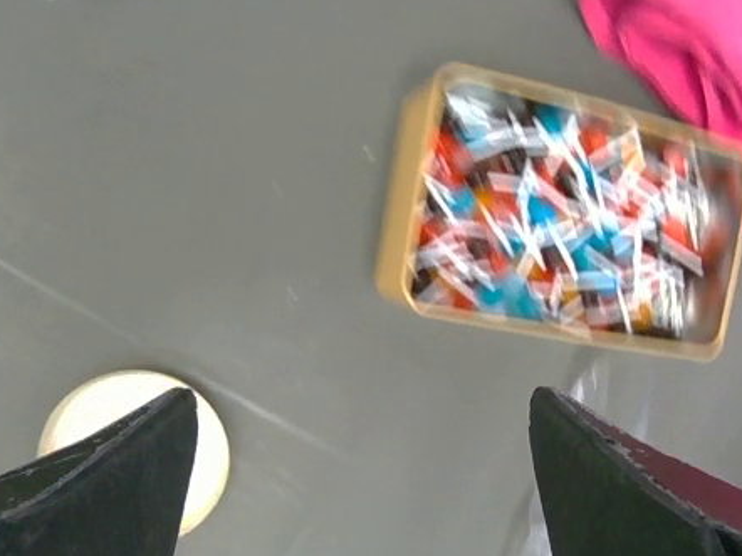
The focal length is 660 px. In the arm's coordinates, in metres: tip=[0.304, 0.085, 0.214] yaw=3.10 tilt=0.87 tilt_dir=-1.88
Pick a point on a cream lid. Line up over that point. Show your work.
Cream lid: pixel (94, 407)
Going straight down, the gripper lands at: (253, 332)
Error right in the image ~ -0.077 m
Error up in the image ~ -0.035 m
Image right, in the arm's axes = (cos(yaw), sin(yaw)) = (cos(3.10), sin(3.10)) = (-0.999, 0.042)
Image up, in the arm's axes = (-sin(yaw), cos(yaw)) = (-0.042, -0.999)
Move = error right * image right + error up * image up = -0.077 * (-0.999, 0.042) + (-0.035) * (-0.042, -0.999) = (0.078, 0.032) m
Goal = tip + move = (0.304, 0.085) + (0.078, 0.032) = (0.382, 0.117) m
Distance to move = sqrt(0.078**2 + 0.032**2) = 0.084 m
Lined up before the move (within 0.02 m)? 0.084 >= 0.02, so no
